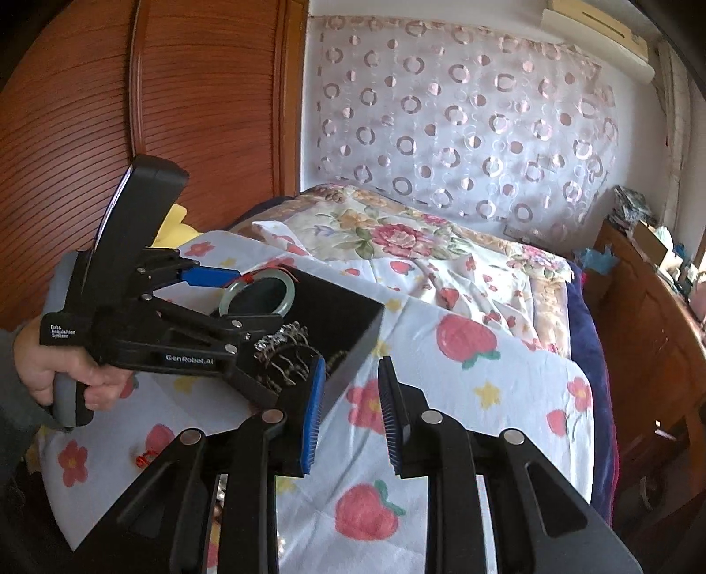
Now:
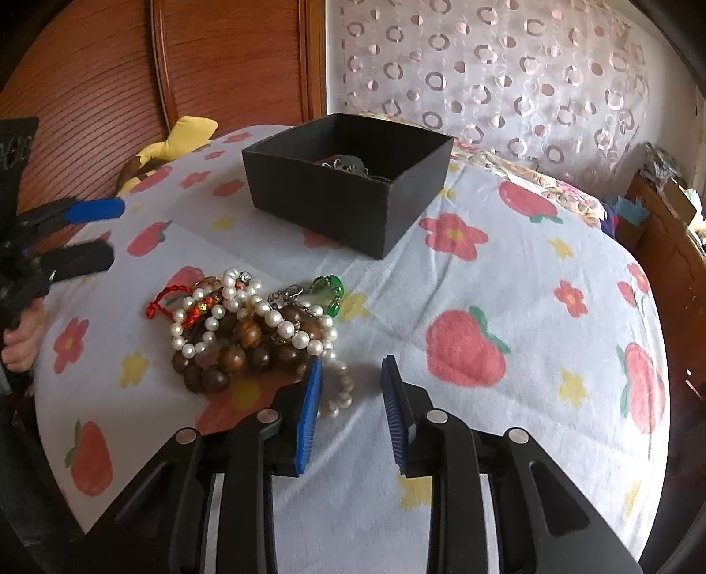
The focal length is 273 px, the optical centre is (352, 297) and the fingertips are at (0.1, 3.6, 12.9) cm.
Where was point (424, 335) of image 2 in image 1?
[334, 506]
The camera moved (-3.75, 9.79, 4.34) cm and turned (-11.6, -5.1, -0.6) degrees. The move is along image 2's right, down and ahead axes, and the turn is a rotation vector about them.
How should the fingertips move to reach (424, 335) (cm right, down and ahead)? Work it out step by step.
In image 1: (334, 506)
Lens distortion: too large to triangulate
Depth ≈ 14.2 cm
Right of the camera ≈ 3.9 cm
Down from the camera ≈ 2.0 cm
From the fingertips = (right, down, depth) - fingertips = (3.9, 2.0, 14.2) - (0.1, 3.6, 12.9) = (3.8, -1.6, 1.3) cm
Between the fingers? no
